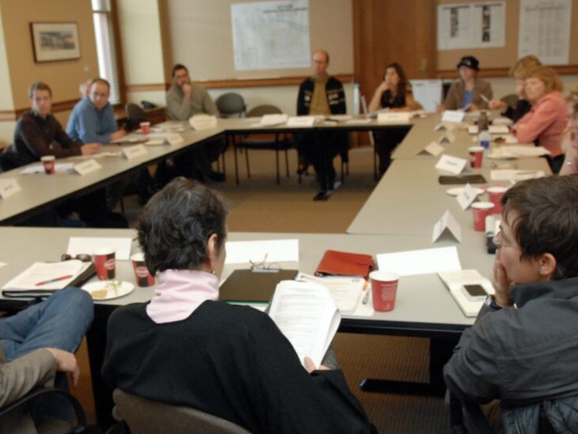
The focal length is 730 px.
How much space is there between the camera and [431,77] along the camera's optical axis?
354 inches

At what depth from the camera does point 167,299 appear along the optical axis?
4.84 feet

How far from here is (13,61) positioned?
6.74m

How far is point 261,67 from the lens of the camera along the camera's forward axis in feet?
31.2

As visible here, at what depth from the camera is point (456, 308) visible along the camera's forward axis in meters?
2.10

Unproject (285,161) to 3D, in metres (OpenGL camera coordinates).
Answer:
(-0.05, 0.65, -8.62)

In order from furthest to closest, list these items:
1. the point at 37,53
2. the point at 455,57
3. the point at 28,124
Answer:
the point at 455,57 → the point at 37,53 → the point at 28,124

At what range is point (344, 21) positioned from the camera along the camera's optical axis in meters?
9.06

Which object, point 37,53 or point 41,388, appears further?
point 37,53

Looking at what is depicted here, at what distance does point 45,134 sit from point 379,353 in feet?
11.3

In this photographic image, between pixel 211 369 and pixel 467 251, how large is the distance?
144cm

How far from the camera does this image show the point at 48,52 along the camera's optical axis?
7319 millimetres

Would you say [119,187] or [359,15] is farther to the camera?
[359,15]

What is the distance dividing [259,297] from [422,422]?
100cm

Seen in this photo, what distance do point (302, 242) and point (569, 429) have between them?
152 cm

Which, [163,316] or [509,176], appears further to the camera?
[509,176]

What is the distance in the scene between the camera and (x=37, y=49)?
7116mm

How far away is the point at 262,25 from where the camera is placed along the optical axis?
30.7 feet

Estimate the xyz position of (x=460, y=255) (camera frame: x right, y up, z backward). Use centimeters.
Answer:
(59, -13, -256)

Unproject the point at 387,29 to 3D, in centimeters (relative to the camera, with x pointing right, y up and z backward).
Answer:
(118, 226, -902)

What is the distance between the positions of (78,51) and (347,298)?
21.5 ft

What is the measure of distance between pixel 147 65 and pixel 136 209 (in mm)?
3448

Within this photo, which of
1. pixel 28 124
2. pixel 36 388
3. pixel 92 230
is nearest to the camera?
pixel 36 388
